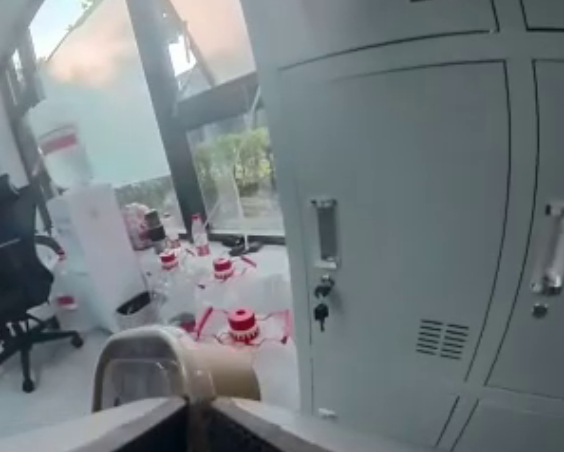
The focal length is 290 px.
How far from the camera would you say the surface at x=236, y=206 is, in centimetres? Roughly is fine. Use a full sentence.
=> The z-distance from the camera to the surface at x=236, y=206 is 152 centimetres.
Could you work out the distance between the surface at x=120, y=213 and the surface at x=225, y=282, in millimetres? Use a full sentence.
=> distance from the surface at x=120, y=213 to the surface at x=225, y=282 is roughly 898 millimetres
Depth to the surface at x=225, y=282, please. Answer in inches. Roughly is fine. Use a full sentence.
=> The z-distance from the camera to the surface at x=225, y=282 is 36 inches.
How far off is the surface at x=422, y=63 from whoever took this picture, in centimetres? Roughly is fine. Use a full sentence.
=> The surface at x=422, y=63 has a depth from the camera of 30 centimetres.
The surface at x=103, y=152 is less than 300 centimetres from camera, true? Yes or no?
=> yes
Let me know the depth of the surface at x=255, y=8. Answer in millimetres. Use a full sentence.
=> The surface at x=255, y=8 sits 346 millimetres from the camera.
